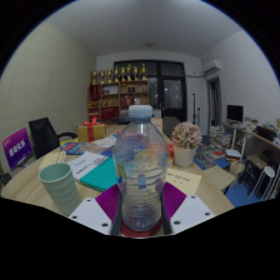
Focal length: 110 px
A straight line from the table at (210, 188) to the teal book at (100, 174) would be 0.34 meters long.
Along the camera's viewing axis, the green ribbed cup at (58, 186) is 0.14 meters out.
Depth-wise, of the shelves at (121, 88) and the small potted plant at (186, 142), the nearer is the small potted plant.
